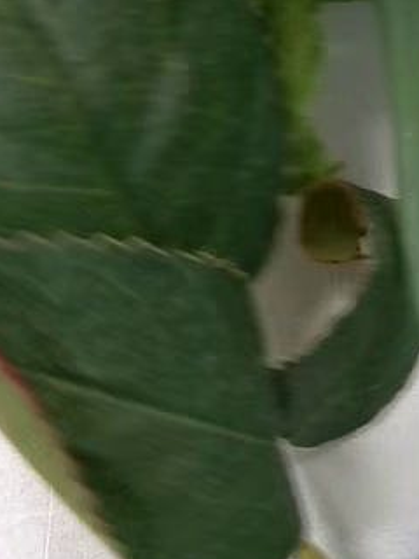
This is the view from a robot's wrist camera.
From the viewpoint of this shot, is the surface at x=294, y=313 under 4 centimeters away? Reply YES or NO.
NO
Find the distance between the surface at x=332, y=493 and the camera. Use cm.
10.0 centimeters
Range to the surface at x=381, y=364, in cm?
9.4 centimeters
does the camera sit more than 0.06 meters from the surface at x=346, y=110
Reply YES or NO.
YES
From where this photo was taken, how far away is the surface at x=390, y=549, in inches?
3.9 inches
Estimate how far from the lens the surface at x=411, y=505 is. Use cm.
10.0 centimeters
